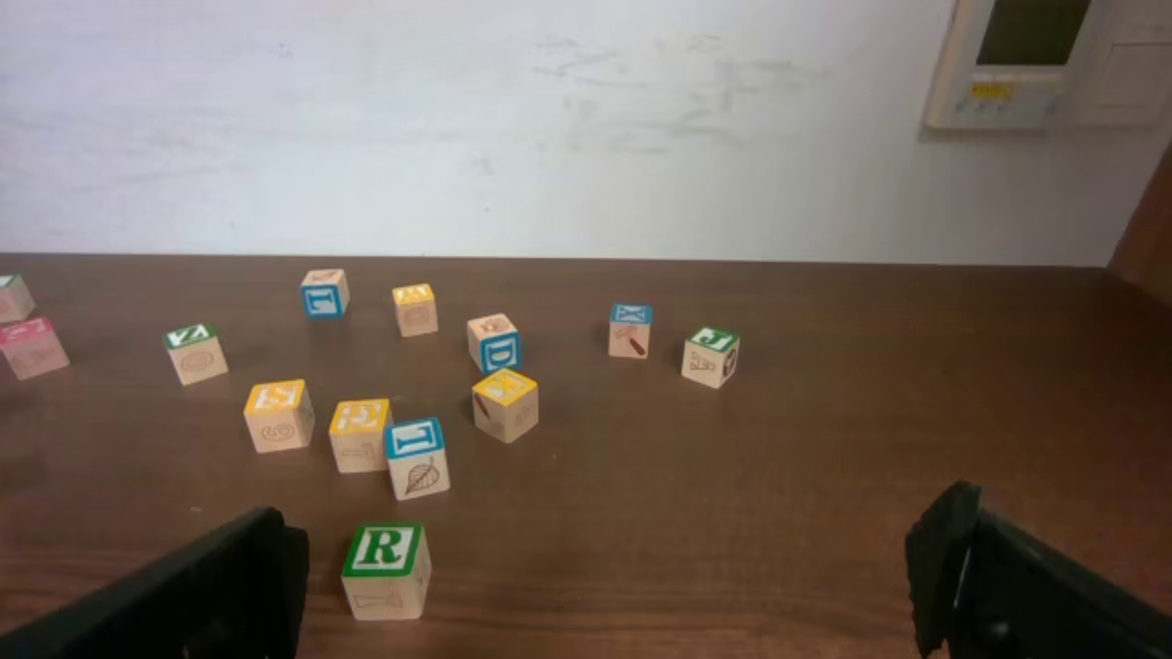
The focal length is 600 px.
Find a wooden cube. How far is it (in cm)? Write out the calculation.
Location: (506, 390)
Edge pixels: (505, 368), (505, 442)
Span in the image = 442 - 368 = 74 px
True span ≈ 4.6 cm
Depth = focal length · true span / span in the image = 600 · 4.6 / 74 = 37.3 cm
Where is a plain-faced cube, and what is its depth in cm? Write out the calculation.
Location: (715, 345)
Edge pixels: (704, 382), (717, 329)
Span in the image = √((717 - 704)² + (382 - 329)²) = 55 px
True span ≈ 4.0 cm
Depth = focal length · true span / span in the image = 600 · 4.0 / 55 = 43.6 cm
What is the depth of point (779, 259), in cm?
63.2
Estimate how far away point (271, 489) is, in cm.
33.6
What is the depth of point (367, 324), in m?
0.501
